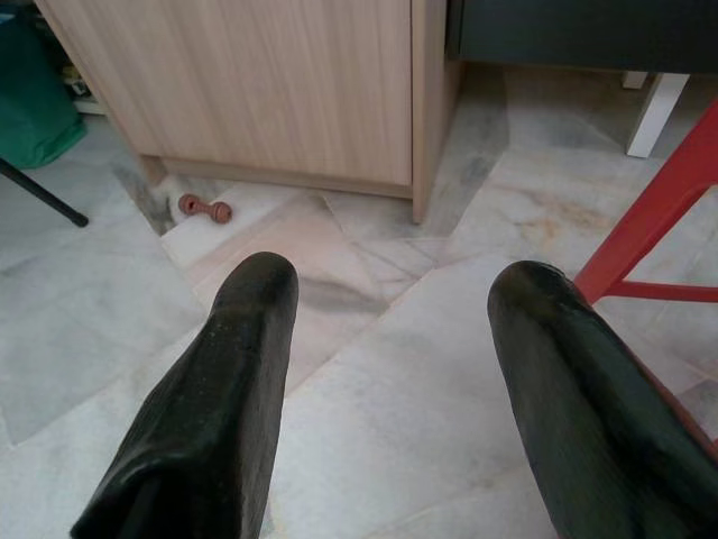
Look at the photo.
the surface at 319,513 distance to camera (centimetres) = 54.2
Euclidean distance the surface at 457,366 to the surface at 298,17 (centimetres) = 50.6
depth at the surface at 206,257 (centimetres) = 79.9
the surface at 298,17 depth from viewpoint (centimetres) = 55.7
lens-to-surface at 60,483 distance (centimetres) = 59.1
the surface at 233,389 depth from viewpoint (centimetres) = 6.0
